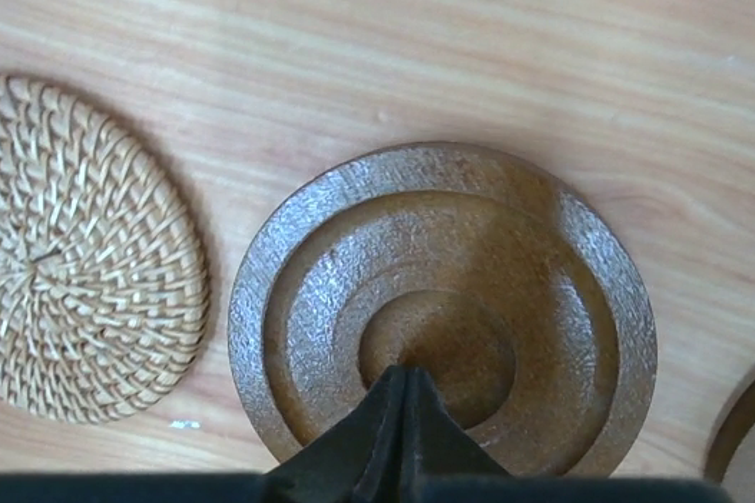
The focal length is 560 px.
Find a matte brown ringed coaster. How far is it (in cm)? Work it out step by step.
Pixel: (449, 258)
Edges: (232, 293), (652, 318)
Size in the image = √((652 - 232)² + (318 - 293)²) = 421 px
Real size ≈ 10.4 cm
Distance from the camera = focal length × real size / size in the image = 560 × 10.4 / 421 = 13.8 cm
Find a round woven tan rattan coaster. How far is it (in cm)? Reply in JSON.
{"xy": [92, 280], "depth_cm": 15.3}
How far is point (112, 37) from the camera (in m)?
0.135
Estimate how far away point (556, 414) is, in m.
0.143
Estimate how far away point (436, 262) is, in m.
0.134
